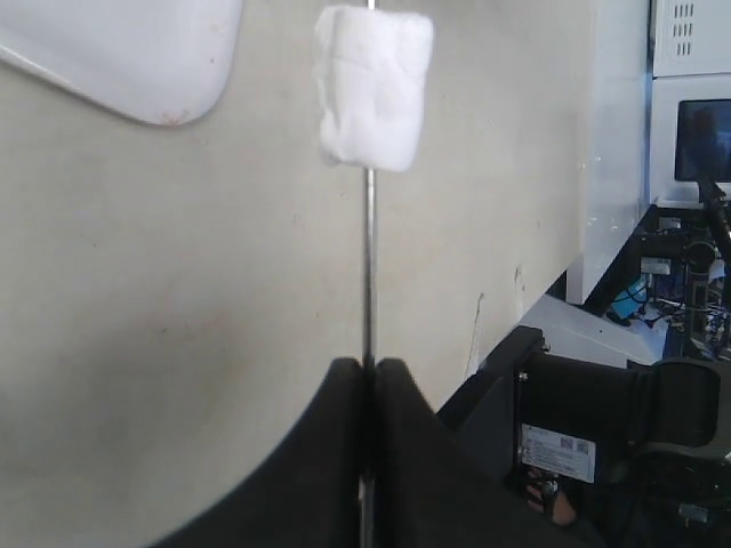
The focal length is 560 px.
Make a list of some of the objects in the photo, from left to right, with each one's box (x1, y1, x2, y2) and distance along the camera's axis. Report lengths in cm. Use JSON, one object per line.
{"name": "white plastic tray", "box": [0, 0, 243, 126], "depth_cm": 17.7}
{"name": "white electronic device", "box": [649, 74, 731, 207], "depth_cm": 137.0}
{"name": "white electronic device", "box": [653, 0, 731, 78], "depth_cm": 129.1}

